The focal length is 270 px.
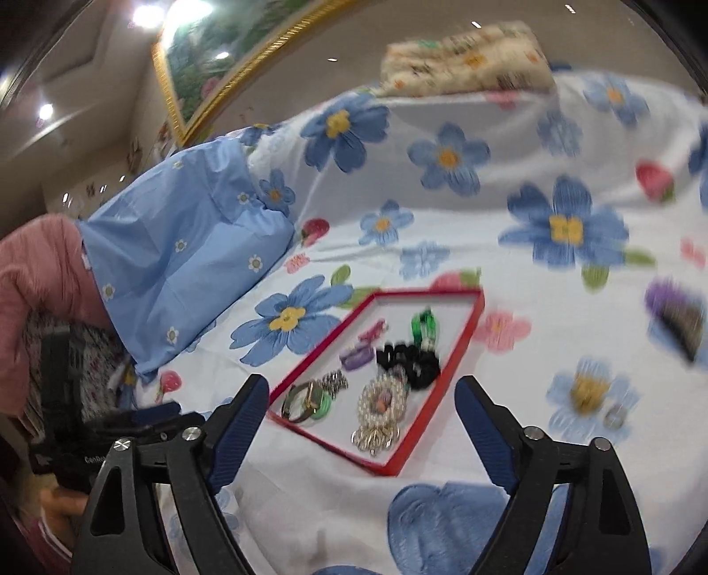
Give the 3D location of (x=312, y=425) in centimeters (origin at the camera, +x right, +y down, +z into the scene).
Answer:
(-5.8, 14.9, 30.6)

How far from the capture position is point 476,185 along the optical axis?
0.513 meters

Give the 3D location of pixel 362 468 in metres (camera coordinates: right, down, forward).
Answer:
(0.003, 0.149, 0.213)

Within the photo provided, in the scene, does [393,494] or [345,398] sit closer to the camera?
[393,494]

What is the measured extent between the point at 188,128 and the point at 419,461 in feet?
6.302

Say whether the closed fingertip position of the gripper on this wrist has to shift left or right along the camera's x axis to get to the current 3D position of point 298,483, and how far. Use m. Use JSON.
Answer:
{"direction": "left", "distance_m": 0.055}

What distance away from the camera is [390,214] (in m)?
0.649

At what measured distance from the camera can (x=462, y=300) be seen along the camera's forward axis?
398 millimetres

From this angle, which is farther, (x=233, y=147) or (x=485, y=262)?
(x=233, y=147)

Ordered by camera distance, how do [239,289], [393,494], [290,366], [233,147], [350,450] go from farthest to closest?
[233,147] > [239,289] > [290,366] > [350,450] > [393,494]

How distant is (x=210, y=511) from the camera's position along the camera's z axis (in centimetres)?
4.0

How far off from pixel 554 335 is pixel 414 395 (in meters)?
0.188

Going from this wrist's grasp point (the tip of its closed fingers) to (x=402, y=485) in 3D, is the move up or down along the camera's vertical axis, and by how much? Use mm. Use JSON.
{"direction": "down", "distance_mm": 105}

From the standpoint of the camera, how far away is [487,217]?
1.718 feet

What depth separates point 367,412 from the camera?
11.06 inches

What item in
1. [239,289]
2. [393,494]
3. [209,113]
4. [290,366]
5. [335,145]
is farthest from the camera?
[209,113]

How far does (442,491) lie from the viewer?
0.162m

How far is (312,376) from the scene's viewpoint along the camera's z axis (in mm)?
389

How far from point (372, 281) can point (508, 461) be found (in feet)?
1.679

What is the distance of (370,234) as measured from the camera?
0.663 m

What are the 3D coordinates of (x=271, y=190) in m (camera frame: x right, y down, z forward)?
(-0.299, -0.379, 0.830)

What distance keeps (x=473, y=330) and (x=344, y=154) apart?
54.1 cm

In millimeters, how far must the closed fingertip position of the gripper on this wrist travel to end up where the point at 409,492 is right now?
121

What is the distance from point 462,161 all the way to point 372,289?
1.143 ft

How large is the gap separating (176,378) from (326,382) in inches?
14.38

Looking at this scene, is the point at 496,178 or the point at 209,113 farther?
the point at 209,113

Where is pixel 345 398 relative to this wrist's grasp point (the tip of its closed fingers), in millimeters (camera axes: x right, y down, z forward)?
(-19, 85, 202)
